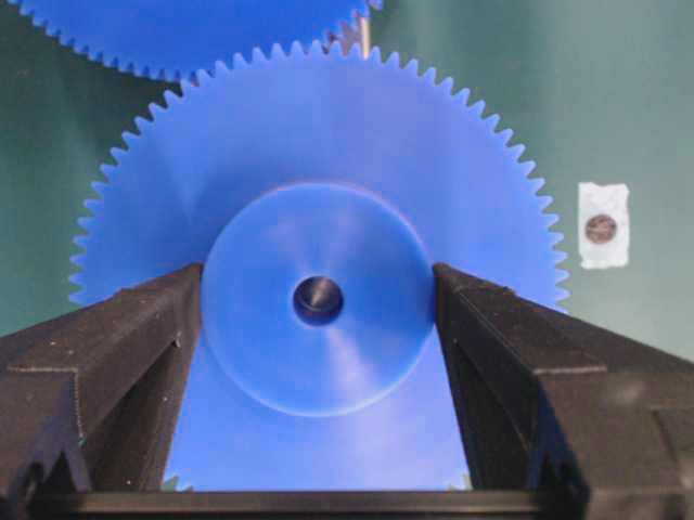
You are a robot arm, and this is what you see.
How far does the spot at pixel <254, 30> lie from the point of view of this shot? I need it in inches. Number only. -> 7.5
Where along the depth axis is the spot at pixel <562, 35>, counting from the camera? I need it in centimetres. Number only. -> 23.2
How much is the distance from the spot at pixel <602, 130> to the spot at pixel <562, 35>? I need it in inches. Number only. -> 1.4
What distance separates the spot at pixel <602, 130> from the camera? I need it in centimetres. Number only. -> 23.7
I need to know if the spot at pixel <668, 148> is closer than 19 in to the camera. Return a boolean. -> true
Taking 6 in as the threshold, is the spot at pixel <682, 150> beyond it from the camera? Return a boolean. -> true
